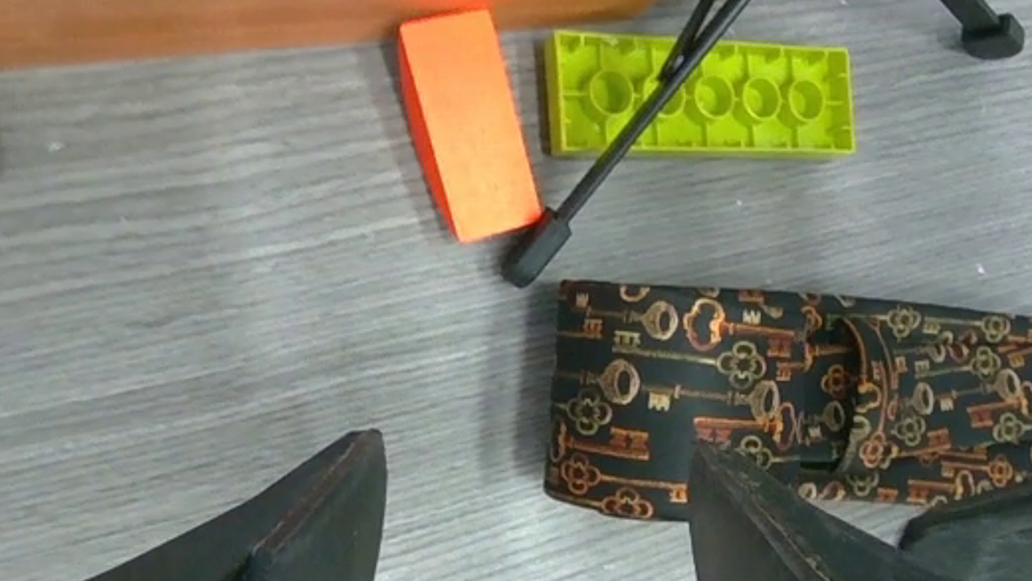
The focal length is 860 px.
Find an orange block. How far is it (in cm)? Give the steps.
Location: (456, 88)
Endpoints: (437, 17), (494, 235)
Size in pixels = √((494 − 437)² + (235 − 17)²) = 225 px
Real size ≈ 5.5 cm
Depth = focal length × real size ÷ size in pixels = 860 × 5.5 ÷ 225 = 21.0 cm
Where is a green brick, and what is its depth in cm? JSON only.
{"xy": [759, 106], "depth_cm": 25.7}
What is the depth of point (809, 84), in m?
0.26
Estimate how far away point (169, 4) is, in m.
0.18
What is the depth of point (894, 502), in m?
0.27
